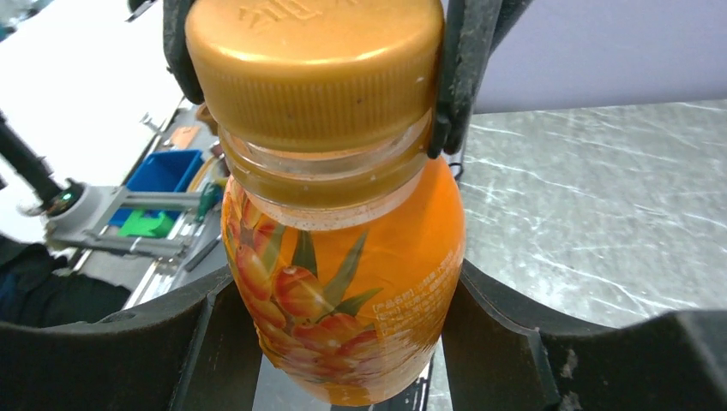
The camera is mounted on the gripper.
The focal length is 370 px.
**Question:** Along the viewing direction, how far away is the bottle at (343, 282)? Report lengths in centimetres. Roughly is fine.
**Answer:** 7

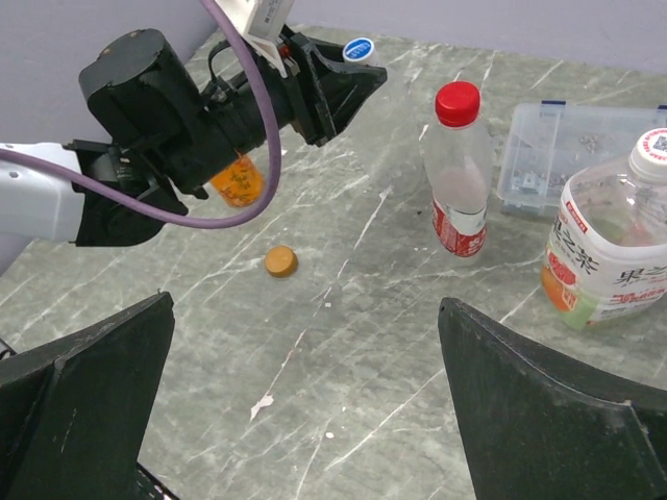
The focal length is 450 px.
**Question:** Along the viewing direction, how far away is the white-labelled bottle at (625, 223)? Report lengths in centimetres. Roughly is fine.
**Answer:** 30

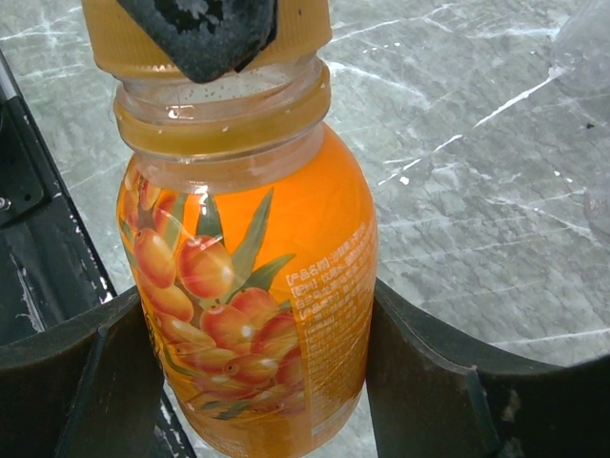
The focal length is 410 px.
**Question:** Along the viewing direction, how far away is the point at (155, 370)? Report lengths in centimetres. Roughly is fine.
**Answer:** 12

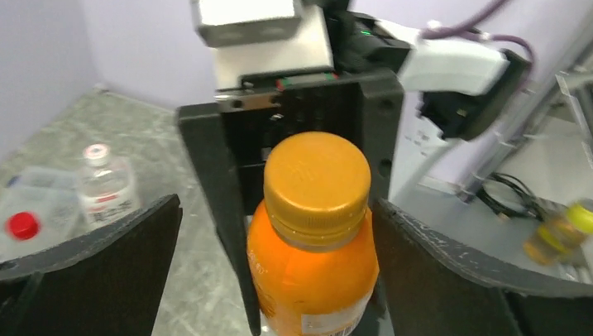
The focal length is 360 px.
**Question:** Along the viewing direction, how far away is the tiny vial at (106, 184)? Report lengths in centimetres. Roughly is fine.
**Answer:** 53

